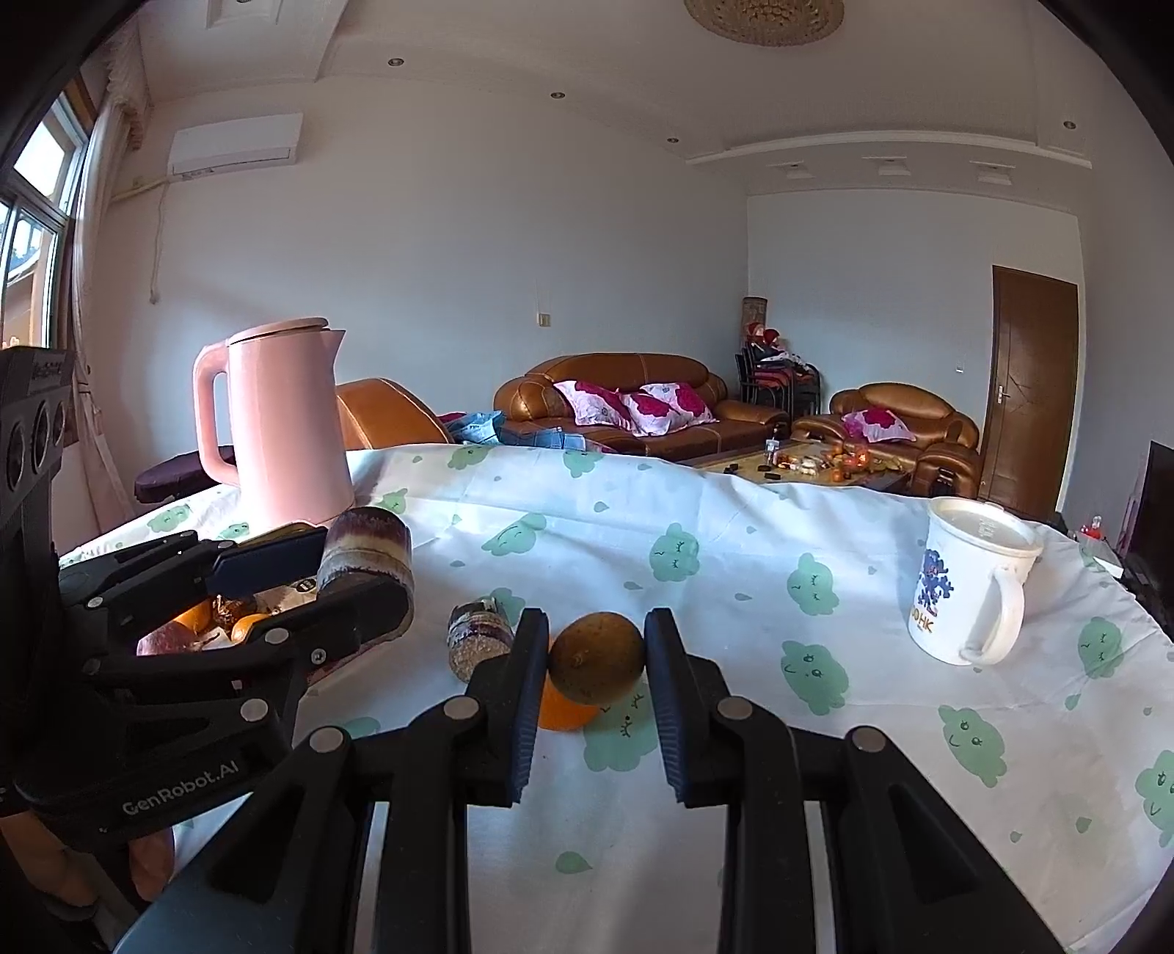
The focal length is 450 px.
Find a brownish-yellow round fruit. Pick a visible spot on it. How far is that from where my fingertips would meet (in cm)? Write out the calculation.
Where the fingertips would meet: pixel (596, 629), depth ≈ 12.9 cm
Brownish-yellow round fruit: pixel (596, 657), depth ≈ 11.0 cm
Forward = object depth - fingertip depth = 11.0 - 12.9 = -1.9 cm
Right of the fingertips ≈ 0.0 cm
Down from the fingertips ≈ 0.2 cm
Distance = √(forward² + right² + down²) = √((-1.9)² + 0.0² + 0.2²) = 1.9 cm
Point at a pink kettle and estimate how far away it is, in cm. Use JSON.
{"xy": [291, 472], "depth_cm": 38.5}
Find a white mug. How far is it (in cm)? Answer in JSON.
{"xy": [947, 627], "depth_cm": 22.3}
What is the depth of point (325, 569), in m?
0.131
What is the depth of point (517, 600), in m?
0.320
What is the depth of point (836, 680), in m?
0.228
